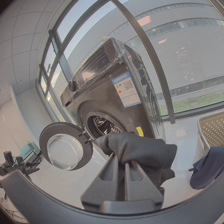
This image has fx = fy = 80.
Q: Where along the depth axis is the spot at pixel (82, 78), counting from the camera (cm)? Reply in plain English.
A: 31.1 centimetres, roughly.
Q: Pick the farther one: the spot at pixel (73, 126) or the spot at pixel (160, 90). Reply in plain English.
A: I'd go with the spot at pixel (160, 90).
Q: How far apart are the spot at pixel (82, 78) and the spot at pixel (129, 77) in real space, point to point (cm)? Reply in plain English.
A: 21.1 centimetres
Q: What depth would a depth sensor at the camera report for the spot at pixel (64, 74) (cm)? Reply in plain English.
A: Around 139.3 centimetres.
